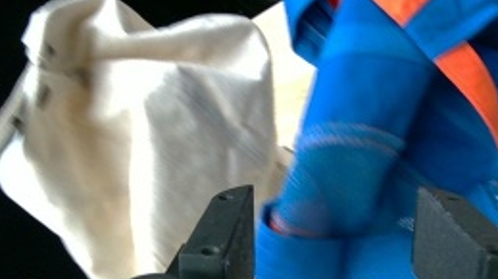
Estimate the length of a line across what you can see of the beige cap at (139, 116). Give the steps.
True span ≈ 17.0 cm
Edges: (7, 193), (265, 44)
Span in pixels = √((265 − 7)² + (193 − 44)²) = 298 px
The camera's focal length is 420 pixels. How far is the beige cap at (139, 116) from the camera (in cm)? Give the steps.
Depth = focal length × true span ÷ span in pixels = 420 × 17.0 ÷ 298 = 24.0 cm
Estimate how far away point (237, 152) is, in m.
0.251
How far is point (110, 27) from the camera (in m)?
0.233
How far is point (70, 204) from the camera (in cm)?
23.0
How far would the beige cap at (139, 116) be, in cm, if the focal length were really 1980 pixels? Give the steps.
Depth = focal length × true span ÷ span in pixels = 1980 × 17.0 ÷ 298 = 113.0 cm
